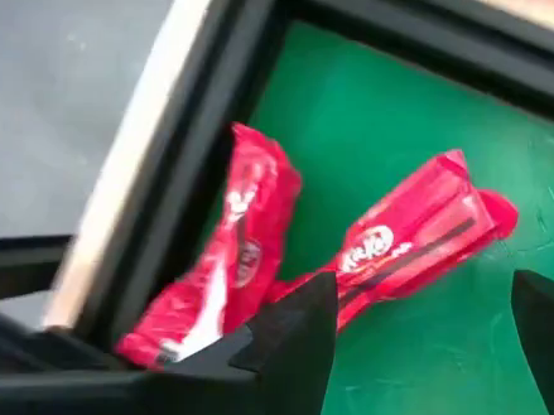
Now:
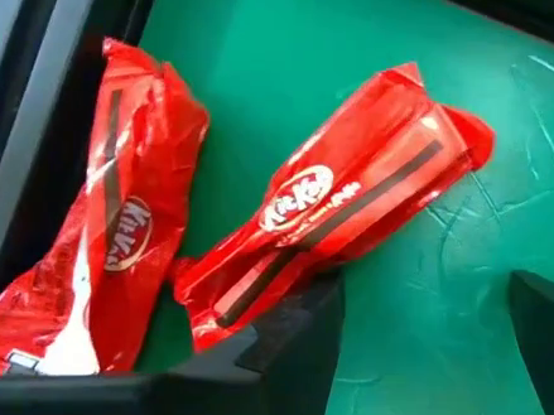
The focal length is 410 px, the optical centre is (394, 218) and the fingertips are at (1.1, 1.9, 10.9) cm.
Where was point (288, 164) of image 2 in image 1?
[360, 222]
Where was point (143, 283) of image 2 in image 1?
[251, 297]
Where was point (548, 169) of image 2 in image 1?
out of view
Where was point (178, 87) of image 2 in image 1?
[283, 160]
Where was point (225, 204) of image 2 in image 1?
[309, 244]
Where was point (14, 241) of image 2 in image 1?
[166, 260]
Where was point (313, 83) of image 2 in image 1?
[379, 153]
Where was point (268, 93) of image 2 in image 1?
[345, 161]
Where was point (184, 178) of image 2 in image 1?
[285, 225]
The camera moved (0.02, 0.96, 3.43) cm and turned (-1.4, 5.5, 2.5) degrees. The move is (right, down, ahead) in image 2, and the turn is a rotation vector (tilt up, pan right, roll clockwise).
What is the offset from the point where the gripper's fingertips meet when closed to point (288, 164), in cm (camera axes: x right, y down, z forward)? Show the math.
Match in image 1: (360, 222)
Lens distortion: small
With the camera's turn undone = (360, 222) rotated by (1.4, -5.5, -2.5) degrees = (320, 214)
Parallax in y = 214 - 164 = 50 px
Pixels from centre = 214 - 218 = -4 px
Depth = (focal length × move down - pixels from centre × move ahead) / parallax = (410 × 0.96 - (-4) × 3.43) / 50 = (393.6 - (-13.72)) / 50 = 407.32 / 50 = 8.1 cm
Right of the camera = (x - centre x) × depth / focal length = (288 - 394) × 8.1 / 410 = -2.1 cm
Down from the camera = (y - centre y) × depth / focal length = (164 - 218) × 8.1 / 410 = -1.1 cm
From the fingertips = (right, down, depth) - fingertips = (-2.1, -1.1, 8.1) - (1.1, 1.9, 10.9) = (-3.2, -3.0, -2.8) cm
Would the fingertips close on that exact spot? no
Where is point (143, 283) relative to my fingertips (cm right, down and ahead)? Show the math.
Match in image 1: (251, 297)
Lens distortion: small
With the camera's turn undone = (251, 297) rotated by (1.4, -5.5, -2.5) degrees = (210, 297)
Parallax in x = 210 - 143 = 67 px
Pixels from centre = 210 - 394 = -184 px
Depth = (focal length × move right - pixels from centre × move ahead) / parallax = (410 × 0.02 - (-184) × 3.43) / 67 = (8.2 - (-631.12)) / 67 = 639.32 / 67 = 9.5 cm
Right of the camera = (x - centre x) × depth / focal length = (143 - 394) × 9.5 / 410 = -5.8 cm
Down from the camera = (y - centre y) × depth / focal length = (283 - 218) × 9.5 / 410 = 1.5 cm
From the fingertips = (right, down, depth) - fingertips = (-5.8, 1.5, 9.5) - (1.1, 1.9, 10.9) = (-6.9, -0.4, -1.4) cm
Would the fingertips close on that exact spot? no
